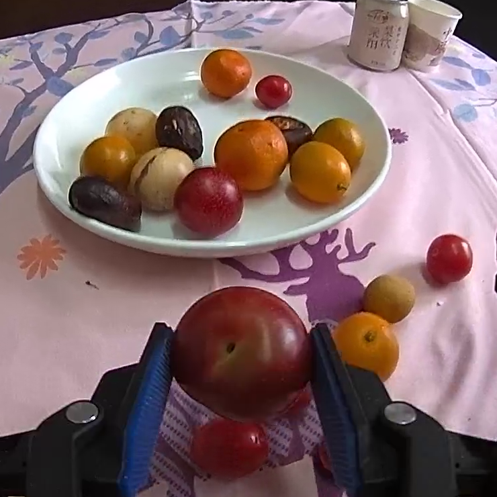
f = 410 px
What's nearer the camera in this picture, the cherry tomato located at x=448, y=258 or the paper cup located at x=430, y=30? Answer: cherry tomato
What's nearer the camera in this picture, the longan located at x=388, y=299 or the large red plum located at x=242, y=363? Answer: large red plum
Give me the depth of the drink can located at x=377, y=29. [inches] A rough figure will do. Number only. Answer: 16
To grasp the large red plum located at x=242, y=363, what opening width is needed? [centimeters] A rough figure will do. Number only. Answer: 4
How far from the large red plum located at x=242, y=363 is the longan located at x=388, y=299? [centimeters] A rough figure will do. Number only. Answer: 12
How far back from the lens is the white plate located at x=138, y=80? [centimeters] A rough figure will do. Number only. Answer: 35
